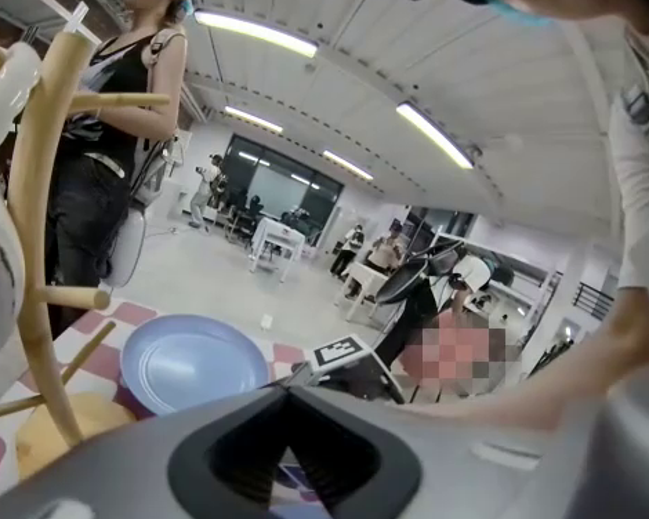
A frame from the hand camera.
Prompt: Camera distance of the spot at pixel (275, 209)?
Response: 196.5 inches

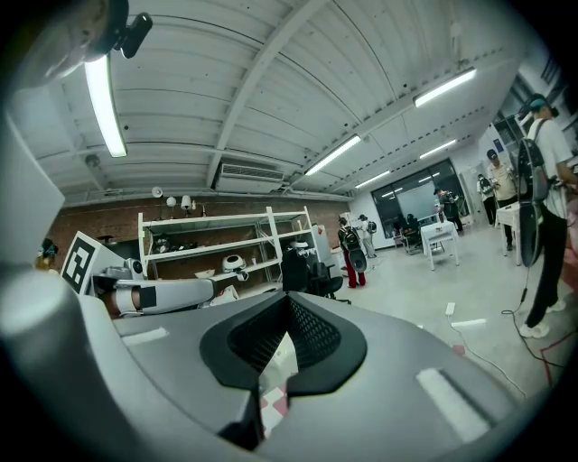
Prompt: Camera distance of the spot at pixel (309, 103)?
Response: 56.4 inches

